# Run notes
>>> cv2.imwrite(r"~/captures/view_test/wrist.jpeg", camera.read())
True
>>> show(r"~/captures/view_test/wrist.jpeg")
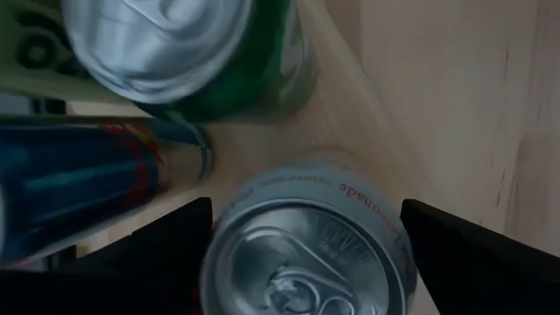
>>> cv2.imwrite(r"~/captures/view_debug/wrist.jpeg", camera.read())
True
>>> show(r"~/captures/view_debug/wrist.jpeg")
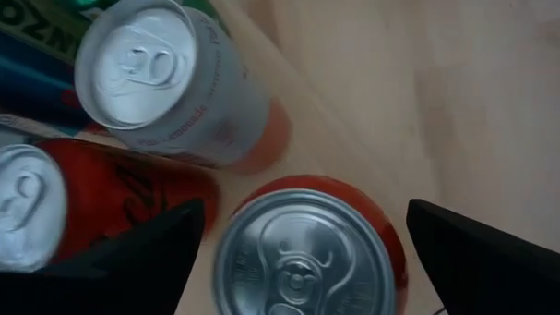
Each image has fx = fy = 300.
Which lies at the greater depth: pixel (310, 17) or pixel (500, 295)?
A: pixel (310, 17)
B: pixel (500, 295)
A
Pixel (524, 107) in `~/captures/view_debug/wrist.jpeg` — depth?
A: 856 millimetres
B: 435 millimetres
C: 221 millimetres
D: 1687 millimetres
C
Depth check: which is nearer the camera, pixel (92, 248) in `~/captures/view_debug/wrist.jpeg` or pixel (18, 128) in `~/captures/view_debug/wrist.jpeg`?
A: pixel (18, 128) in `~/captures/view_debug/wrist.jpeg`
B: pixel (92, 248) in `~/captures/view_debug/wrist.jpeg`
B
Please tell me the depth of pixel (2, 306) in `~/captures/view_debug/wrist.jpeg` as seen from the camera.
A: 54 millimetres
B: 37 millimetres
B
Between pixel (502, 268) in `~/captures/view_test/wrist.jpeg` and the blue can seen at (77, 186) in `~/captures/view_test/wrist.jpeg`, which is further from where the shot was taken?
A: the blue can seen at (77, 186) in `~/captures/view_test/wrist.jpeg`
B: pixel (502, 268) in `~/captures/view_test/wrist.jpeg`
A
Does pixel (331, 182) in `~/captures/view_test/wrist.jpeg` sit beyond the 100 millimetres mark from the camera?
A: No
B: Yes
A
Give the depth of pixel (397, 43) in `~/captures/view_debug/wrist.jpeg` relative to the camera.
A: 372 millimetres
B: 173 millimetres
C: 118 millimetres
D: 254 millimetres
D
